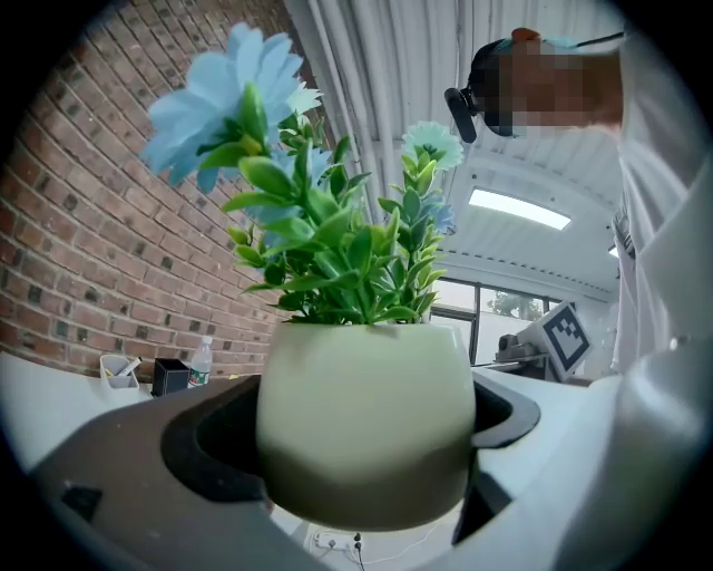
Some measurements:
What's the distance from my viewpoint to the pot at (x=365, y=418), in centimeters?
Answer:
It's 5 cm away.
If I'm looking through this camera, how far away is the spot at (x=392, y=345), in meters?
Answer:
It's roughly 0.07 m from the lens.
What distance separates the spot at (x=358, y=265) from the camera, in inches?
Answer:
Close to 3 in.
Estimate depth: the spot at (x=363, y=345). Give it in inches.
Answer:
It's 3 in away.
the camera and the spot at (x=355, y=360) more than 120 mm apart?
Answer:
No
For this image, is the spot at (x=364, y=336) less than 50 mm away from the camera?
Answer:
No
